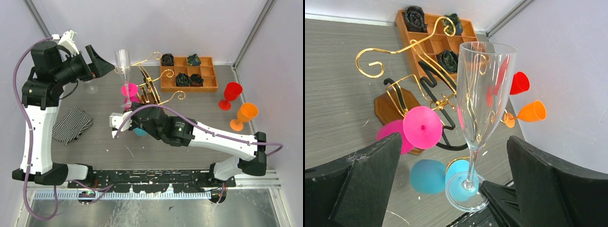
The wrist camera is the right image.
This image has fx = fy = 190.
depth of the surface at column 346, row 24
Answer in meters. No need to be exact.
0.57 meters
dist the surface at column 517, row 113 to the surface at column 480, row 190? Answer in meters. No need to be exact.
0.72 meters
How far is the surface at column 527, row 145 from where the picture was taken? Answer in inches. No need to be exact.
4 inches
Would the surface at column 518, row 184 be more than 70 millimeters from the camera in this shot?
yes
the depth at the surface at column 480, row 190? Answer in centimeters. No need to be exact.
28 centimeters
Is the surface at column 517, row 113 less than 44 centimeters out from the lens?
no
